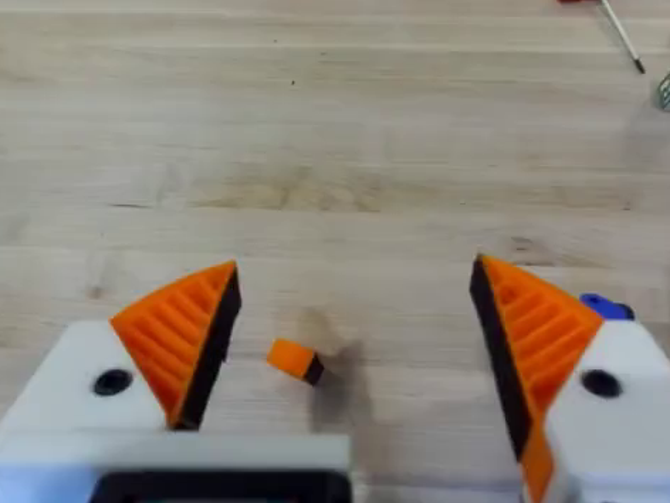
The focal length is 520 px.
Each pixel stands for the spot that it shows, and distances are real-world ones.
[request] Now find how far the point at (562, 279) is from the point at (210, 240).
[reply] 31.1 centimetres
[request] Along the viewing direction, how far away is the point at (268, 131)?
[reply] 50.6 centimetres
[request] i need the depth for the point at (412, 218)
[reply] 46.9 centimetres
